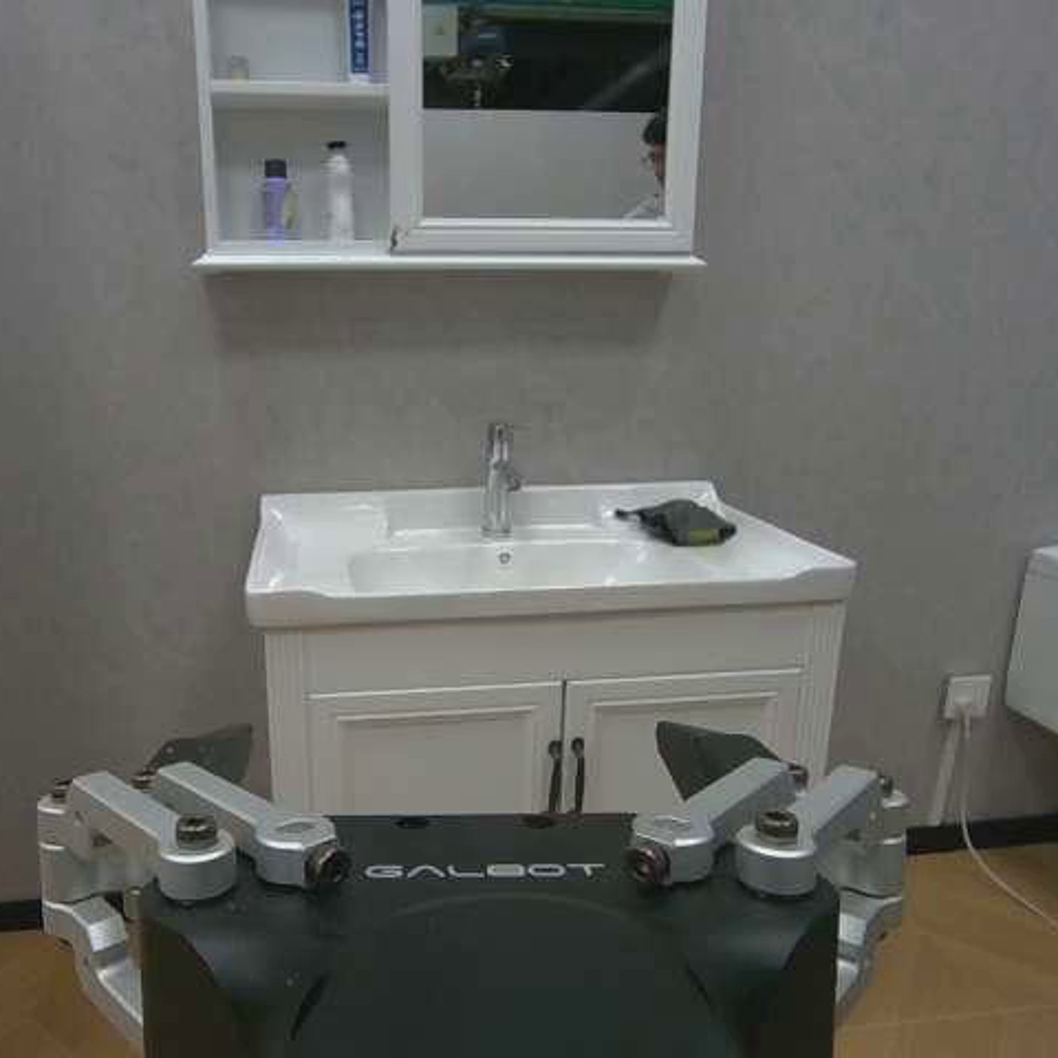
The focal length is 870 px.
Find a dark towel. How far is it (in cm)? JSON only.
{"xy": [677, 521], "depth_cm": 141.0}
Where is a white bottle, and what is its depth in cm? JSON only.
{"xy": [338, 195], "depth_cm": 132.4}
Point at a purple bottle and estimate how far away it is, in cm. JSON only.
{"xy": [276, 199], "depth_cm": 131.6}
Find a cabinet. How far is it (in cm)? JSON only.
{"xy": [305, 256], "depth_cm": 129.7}
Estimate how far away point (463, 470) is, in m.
1.52
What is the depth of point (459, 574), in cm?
142.2
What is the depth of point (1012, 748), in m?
1.79
